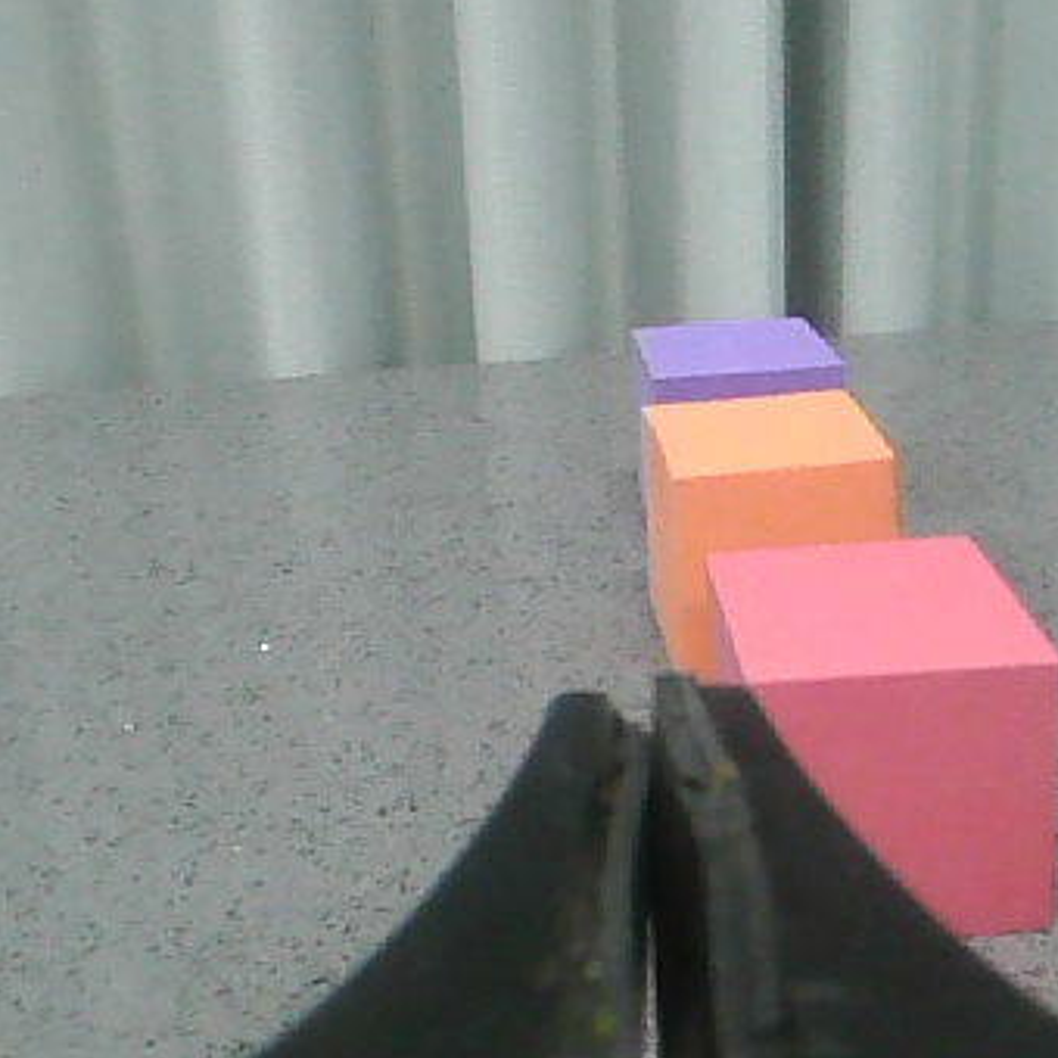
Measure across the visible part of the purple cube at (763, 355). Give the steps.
Actual size ≈ 6.4 cm
Edges: (635, 366), (833, 350)
Size in pixels = √((833 − 635)² + (366 − 350)²) = 199 px
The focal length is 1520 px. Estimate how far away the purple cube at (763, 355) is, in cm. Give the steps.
Depth = focal length × actual size / size in pixels = 1520 × 6.4 / 199 = 48.9 cm
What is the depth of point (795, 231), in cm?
73.8
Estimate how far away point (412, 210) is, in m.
0.712
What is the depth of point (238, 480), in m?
0.567
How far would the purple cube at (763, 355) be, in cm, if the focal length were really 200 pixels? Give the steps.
Depth = focal length × actual size / size in pixels = 200 × 6.4 / 199 = 6.4 cm
